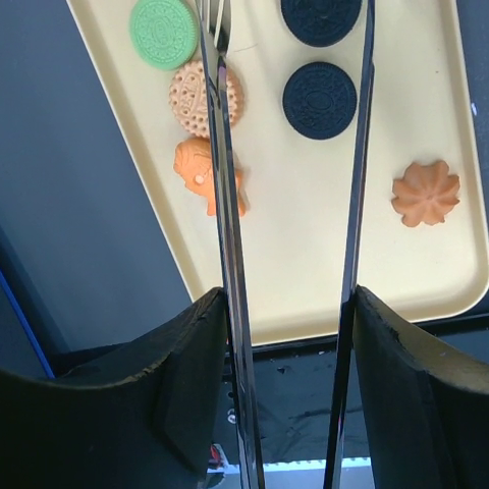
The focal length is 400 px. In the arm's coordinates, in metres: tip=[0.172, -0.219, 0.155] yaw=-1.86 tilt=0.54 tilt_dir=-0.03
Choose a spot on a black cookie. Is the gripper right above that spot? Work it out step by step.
Black cookie: at (320, 97)
Spot straight below the gripper: (321, 203)
Offset right in the picture ≈ -0.001 m
Offset up in the picture ≈ 0.071 m
Picture right, in the arm's axes = (cos(yaw), sin(yaw)) = (cos(-1.86), sin(-1.86)) = (-0.285, -0.958)
Picture up, in the arm's axes = (-sin(yaw), cos(yaw)) = (0.958, -0.285)
Move = offset right * picture right + offset up * picture up = -0.001 * (-0.285, -0.958) + 0.071 * (0.958, -0.285) = (0.068, -0.019) m
Goal = tip + move = (0.172, -0.219) + (0.068, -0.019) = (0.240, -0.238) m
Length of the move = sqrt(0.068^2 + (-0.019)^2) = 0.071 m
Lined up (within 0.02 m)? 0.071 >= 0.02, so no
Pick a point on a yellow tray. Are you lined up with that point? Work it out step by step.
Yellow tray: at (431, 272)
Spot straight below the gripper: (321, 203)
Offset right in the picture ≈ 0.080 m
Offset up in the picture ≈ -0.048 m
Picture right, in the arm's axes = (cos(yaw), sin(yaw)) = (cos(-1.86), sin(-1.86)) = (-0.285, -0.958)
Picture up, in the arm's axes = (-sin(yaw), cos(yaw)) = (0.958, -0.285)
Move = offset right * picture right + offset up * picture up = 0.080 * (-0.285, -0.958) + (-0.048) * (0.958, -0.285) = (-0.069, -0.063) m
Goal = tip + move = (0.172, -0.219) + (-0.069, -0.063) = (0.103, -0.282) m
Length of the move = sqrt((-0.069)^2 + (-0.063)^2) = 0.093 m
Lined up (within 0.02 m)? 0.093 >= 0.02, so no
